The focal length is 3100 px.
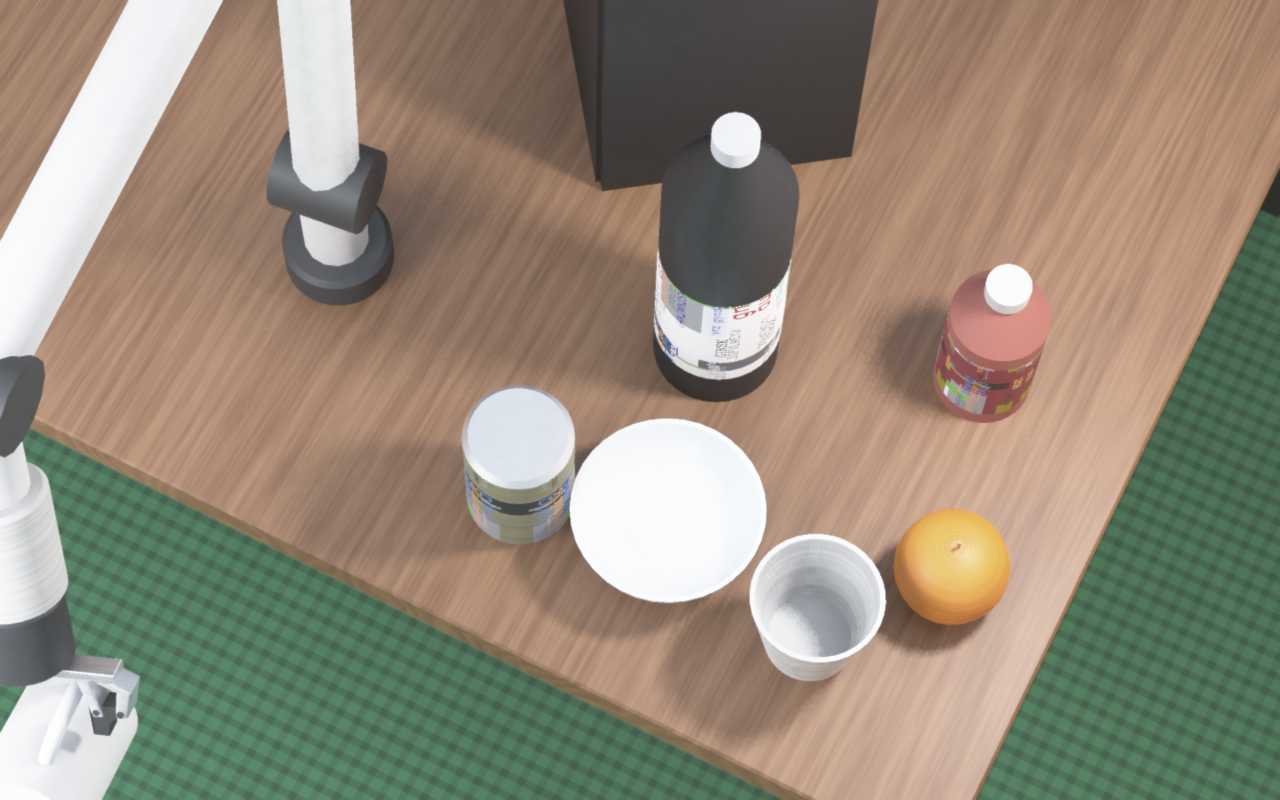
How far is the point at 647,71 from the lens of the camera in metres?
2.078

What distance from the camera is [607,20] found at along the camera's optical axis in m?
2.008

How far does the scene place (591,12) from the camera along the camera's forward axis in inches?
81.04

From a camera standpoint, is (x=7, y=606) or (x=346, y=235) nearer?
(x=7, y=606)

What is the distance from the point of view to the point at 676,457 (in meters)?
2.128

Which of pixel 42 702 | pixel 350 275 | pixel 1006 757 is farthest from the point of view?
pixel 1006 757

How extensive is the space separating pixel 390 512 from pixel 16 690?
73.0cm

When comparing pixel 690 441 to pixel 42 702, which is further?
pixel 690 441

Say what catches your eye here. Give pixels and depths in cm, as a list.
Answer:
- bottle (723, 261): 195.9 cm

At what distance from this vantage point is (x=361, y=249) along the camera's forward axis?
2159 mm

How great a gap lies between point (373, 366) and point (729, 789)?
69.6 centimetres

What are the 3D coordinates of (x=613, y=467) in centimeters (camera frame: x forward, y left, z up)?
(211.8, 1.8, -4.6)

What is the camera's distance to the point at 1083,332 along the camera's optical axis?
7.187 feet

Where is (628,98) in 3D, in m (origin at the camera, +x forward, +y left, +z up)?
(2.108, 0.008, 0.205)

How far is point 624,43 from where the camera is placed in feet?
6.689

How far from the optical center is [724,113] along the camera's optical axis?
2150mm

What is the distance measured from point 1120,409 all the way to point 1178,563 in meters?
0.659

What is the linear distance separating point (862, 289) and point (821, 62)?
18.1 cm
